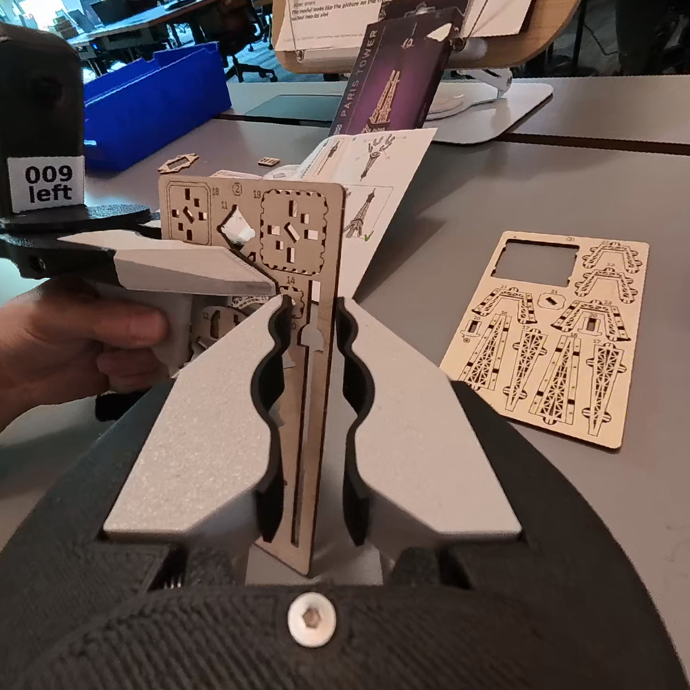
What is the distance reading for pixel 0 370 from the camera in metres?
0.209

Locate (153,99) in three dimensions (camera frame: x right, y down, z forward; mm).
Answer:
(-318, -401, 628)

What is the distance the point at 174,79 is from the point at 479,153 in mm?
532

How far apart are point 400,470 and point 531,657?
3.1cm

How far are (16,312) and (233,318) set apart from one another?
117 mm

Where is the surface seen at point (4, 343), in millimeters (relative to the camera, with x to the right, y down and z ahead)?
(-179, -1, 196)

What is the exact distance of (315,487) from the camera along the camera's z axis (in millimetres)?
163

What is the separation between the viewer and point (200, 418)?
81 mm

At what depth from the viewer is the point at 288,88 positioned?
0.759 metres

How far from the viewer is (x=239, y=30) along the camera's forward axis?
3.310 m

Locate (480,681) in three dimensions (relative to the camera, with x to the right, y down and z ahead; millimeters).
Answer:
(14, 37, 47)

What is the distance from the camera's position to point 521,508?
7.0 cm

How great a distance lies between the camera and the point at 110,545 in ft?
0.195

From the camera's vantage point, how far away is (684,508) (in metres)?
0.181

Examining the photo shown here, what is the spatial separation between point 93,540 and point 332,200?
113 millimetres

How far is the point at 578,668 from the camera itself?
0.049m
